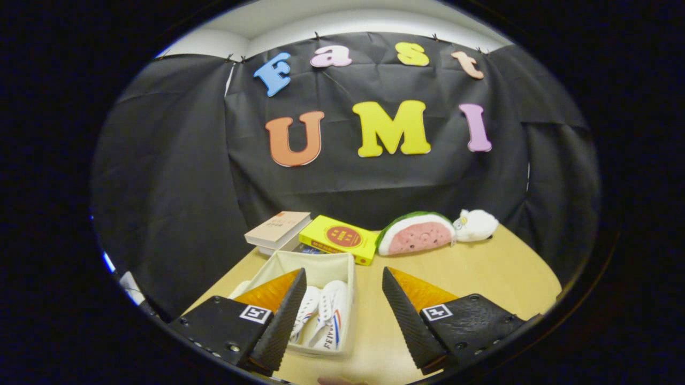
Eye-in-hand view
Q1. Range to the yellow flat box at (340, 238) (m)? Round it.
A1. Approximately 0.56 metres.

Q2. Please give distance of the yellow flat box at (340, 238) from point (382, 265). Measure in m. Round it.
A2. 0.17 metres

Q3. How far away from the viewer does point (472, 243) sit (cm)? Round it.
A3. Looks like 49 centimetres.

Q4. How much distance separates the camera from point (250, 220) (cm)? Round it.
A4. Estimated at 93 centimetres.

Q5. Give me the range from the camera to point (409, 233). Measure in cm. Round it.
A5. 52 centimetres.

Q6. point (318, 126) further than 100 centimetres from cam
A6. Nope.

